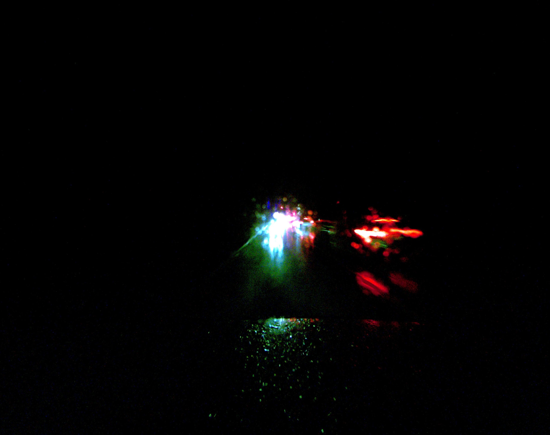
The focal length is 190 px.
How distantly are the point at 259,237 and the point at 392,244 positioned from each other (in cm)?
1135

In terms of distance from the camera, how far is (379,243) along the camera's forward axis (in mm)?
5857

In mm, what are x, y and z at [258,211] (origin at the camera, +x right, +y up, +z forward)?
(-4948, 2433, 55821)

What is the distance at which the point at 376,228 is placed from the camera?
6042 millimetres

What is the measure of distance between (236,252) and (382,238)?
19.9 feet

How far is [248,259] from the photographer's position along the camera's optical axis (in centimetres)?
758

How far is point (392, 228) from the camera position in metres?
6.01

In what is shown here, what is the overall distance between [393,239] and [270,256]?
174 inches

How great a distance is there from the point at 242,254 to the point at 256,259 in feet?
4.10

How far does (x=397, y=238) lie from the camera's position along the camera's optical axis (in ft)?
18.6

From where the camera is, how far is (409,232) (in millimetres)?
5792

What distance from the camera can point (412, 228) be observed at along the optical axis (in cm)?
577

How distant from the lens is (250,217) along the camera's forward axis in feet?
125

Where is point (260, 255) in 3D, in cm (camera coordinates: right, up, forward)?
(-70, -157, 840)

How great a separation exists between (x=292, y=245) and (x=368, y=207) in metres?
50.2

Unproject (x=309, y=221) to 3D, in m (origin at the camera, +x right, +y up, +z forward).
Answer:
(3.97, -0.18, 22.64)

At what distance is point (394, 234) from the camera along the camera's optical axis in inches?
232
